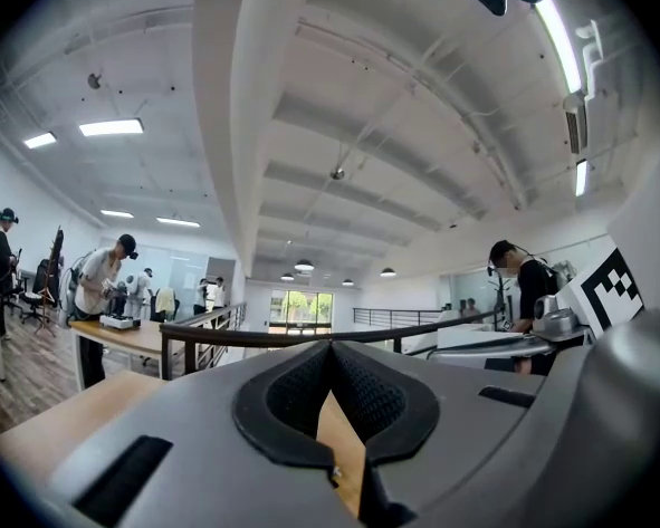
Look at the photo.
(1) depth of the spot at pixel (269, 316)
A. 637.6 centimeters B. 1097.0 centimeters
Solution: A
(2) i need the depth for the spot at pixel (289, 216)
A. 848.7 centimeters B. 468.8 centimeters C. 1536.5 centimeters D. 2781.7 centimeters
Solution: B
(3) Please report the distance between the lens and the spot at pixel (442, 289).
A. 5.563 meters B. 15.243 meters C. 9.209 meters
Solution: A
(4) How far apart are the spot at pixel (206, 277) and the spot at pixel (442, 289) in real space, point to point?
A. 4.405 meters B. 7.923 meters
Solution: B
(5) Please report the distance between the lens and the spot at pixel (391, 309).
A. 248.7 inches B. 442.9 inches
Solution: A
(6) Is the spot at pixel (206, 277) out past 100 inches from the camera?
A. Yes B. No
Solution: A
